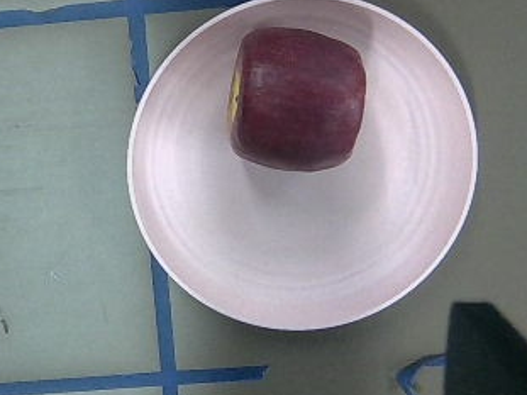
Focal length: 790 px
Input: With only a small cloth at hand, which would be easier to cover completely, the wide pink plate near (273, 246) or the dark red apple?
A: the wide pink plate
B: the dark red apple
Output: B
Input: If a list named the dark red apple as the compact one and the wide pink plate near (273, 246) as the bulky one, would the list contain an error?
A: yes
B: no
Output: B
